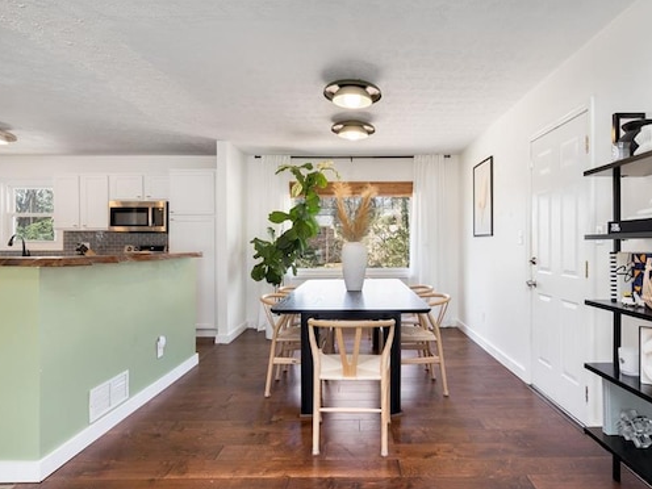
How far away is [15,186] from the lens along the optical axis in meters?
6.11

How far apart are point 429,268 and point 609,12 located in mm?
3884

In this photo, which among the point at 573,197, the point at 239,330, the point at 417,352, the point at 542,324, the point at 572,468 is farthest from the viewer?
the point at 239,330

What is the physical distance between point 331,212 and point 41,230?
4.23 meters

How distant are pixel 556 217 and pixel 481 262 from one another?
1.89 meters

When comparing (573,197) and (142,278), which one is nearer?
(573,197)

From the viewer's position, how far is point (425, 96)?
3365 mm

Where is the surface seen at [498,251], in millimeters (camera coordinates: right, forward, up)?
(1838, 3996, -77)

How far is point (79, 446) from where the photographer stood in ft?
8.12

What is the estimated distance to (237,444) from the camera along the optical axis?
2.47 metres

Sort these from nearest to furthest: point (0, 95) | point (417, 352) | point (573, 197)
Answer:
point (573, 197) < point (0, 95) < point (417, 352)

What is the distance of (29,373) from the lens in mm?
2212

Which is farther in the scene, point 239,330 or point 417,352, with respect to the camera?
point 239,330

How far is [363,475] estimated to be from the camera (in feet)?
6.81

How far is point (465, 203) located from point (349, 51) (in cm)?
332

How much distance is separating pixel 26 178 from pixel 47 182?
0.29 meters

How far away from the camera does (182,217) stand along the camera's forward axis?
544 cm

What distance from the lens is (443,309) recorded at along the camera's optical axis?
3348mm

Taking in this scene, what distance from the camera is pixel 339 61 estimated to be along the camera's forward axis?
275 centimetres

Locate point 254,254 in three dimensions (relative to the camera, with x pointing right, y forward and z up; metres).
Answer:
(-1.00, 5.69, -0.14)

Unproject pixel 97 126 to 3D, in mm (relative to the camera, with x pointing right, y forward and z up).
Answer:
(-2503, 4568, 1302)

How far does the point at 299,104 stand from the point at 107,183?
350cm
